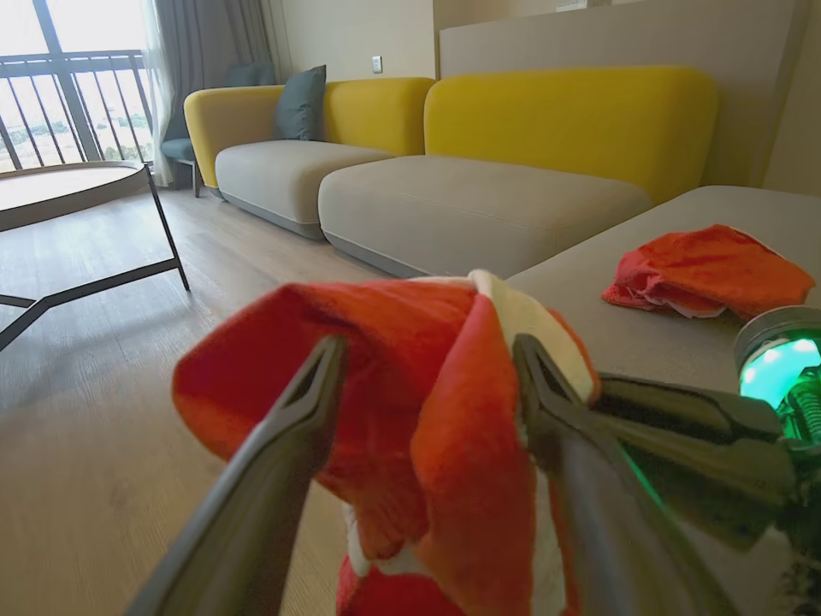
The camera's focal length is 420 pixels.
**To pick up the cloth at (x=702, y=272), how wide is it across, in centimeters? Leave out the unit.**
10.8

